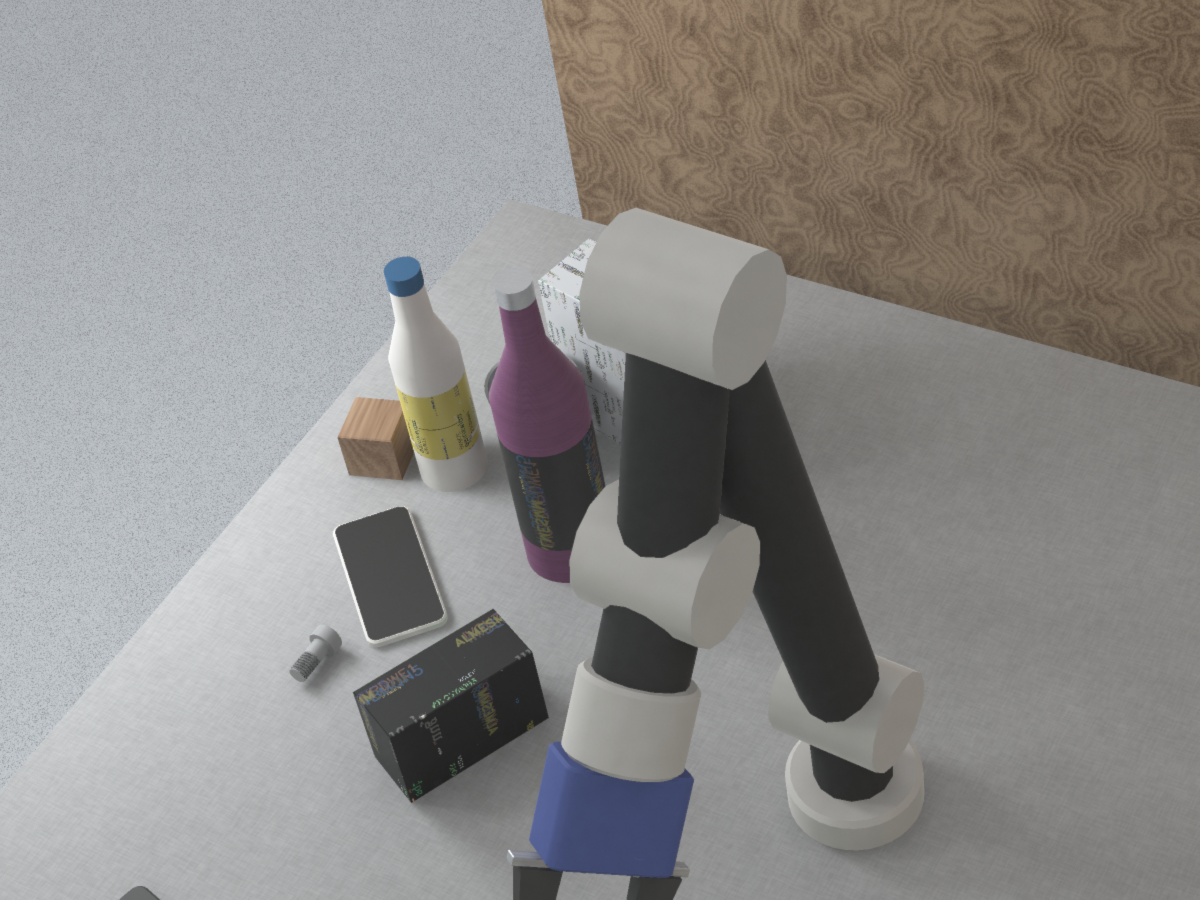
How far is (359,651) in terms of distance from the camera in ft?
6.25

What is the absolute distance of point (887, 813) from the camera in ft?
5.51

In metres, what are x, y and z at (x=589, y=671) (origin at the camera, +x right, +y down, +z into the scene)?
(-0.006, 0.129, 1.363)

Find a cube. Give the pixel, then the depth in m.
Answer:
(376, 439), 2.003 m

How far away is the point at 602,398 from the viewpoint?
199.9 cm

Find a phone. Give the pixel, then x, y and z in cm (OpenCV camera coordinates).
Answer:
(389, 576), at (-17.6, 10.6, 194.6)

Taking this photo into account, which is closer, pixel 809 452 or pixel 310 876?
pixel 310 876

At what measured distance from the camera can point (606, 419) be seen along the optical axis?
2017 millimetres

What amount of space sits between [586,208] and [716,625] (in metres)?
1.15

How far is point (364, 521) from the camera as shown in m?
1.99

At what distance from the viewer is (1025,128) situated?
2054 millimetres

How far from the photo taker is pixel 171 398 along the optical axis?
312.1 cm

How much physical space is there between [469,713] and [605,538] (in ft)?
1.52

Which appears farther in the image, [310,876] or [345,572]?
[345,572]

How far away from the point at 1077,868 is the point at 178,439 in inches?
66.46

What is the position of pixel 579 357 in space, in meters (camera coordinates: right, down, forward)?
(-0.017, -0.079, 1.982)

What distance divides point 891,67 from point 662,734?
36.31 inches

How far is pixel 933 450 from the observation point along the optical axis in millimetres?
1972

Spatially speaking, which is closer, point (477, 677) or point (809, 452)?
point (477, 677)
